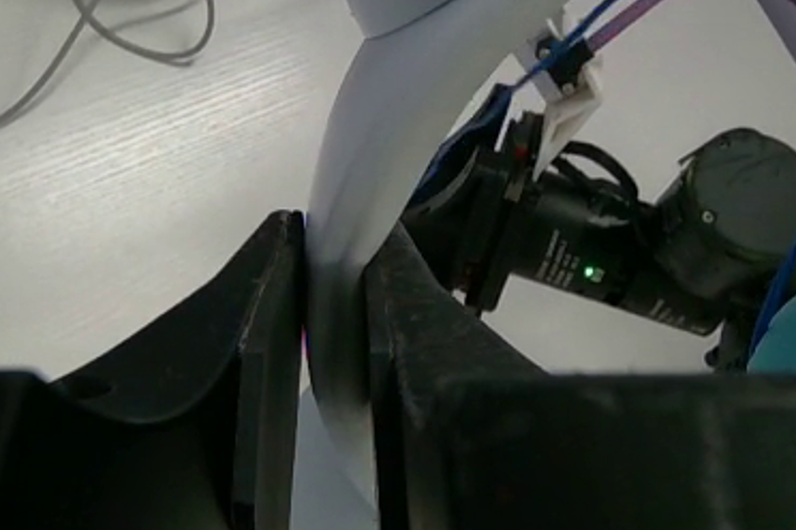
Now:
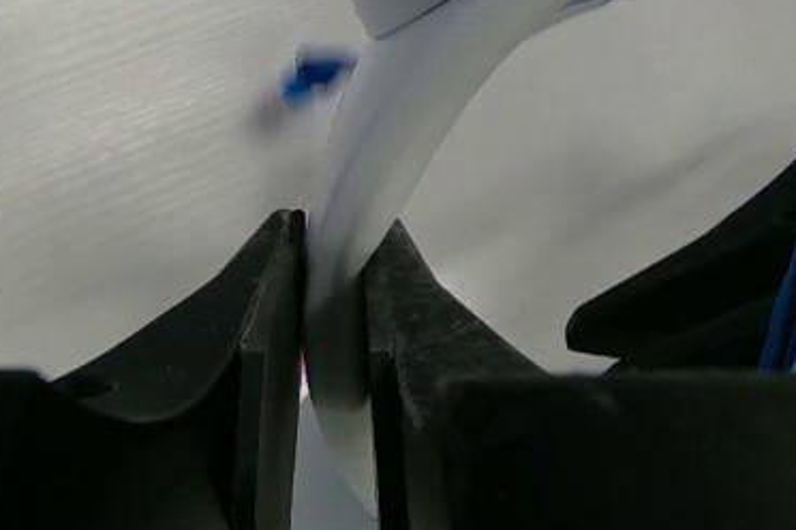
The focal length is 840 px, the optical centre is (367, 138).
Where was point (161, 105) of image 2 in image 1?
hidden
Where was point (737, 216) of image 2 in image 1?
moved
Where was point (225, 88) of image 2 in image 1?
hidden
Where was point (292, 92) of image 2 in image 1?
hidden
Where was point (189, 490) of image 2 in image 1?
on the gripper
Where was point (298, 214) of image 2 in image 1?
on the gripper
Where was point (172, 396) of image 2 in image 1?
on the gripper
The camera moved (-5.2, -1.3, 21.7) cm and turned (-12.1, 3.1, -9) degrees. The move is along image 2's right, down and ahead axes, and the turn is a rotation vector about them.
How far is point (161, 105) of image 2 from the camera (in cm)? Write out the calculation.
In image 1: hidden, so can't triangulate
Estimated depth ≈ 29.0 cm
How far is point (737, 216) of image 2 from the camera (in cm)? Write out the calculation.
In image 1: it moved, so can't triangulate
Estimated depth ≈ 23.2 cm
